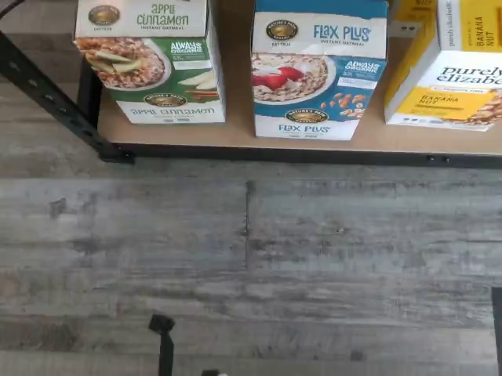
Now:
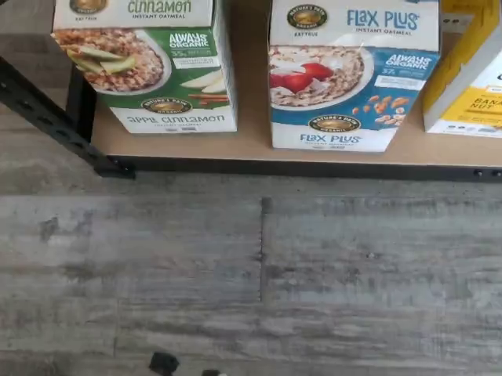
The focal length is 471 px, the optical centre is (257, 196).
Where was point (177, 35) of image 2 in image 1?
[177, 43]
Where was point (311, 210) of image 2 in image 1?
[289, 191]
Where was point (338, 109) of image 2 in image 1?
[309, 103]
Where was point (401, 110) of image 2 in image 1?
[361, 105]
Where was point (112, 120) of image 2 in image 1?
[117, 111]
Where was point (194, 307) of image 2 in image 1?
[188, 275]
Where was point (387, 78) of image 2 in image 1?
[347, 79]
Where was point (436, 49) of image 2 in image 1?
[383, 57]
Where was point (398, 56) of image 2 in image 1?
[353, 62]
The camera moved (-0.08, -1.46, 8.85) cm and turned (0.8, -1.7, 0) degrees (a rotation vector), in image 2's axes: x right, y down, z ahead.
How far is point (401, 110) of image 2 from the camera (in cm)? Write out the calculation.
Match in image 1: (361, 105)
Lens distortion: small
Without the rotation = (361, 105) rotated by (-0.8, 1.7, 0) degrees = (375, 111)
Parallax in x = 375 - 401 = -26 px
Pixels from centre = 375 - 257 = 118 px
Depth = (focal length * move right - pixels from centre * move ahead) / parallax = (471 * (-0.08) - 118 * 8.85) / (-26) = (-37.68 - 1044.3) / (-26) = -1081.98 / (-26) = 41.6 cm
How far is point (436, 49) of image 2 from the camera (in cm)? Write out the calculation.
Match in image 1: (383, 57)
Lens distortion: small
Without the rotation = (383, 57) rotated by (-0.8, 1.7, 0) degrees = (398, 63)
Parallax in x = 398 - 436 = -38 px
Pixels from centre = 398 - 257 = 141 px
Depth = (focal length * move right - pixels from centre * move ahead) / parallax = (471 * (-0.08) - 141 * 8.85) / (-38) = (-37.68 - 1247.85) / (-38) = -1285.53 / (-38) = 33.8 cm
